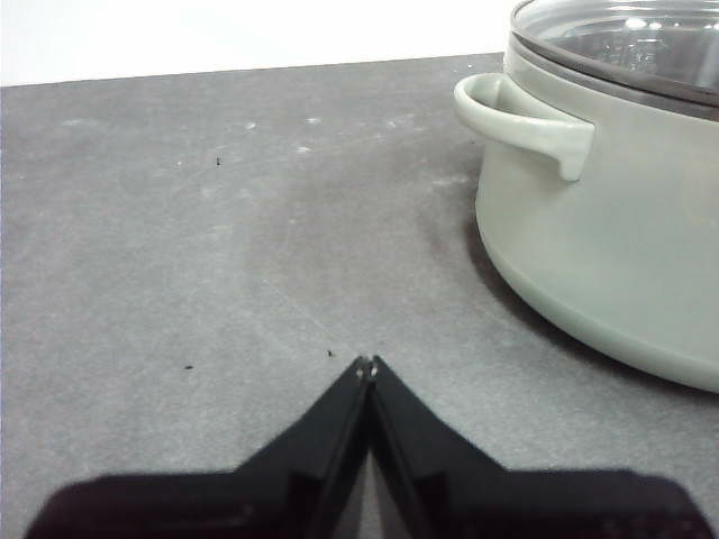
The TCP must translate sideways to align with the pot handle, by 7cm right.
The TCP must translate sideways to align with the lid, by 18cm right.
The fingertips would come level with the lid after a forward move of 24cm.
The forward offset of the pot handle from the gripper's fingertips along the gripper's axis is 9cm.
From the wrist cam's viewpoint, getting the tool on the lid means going up.
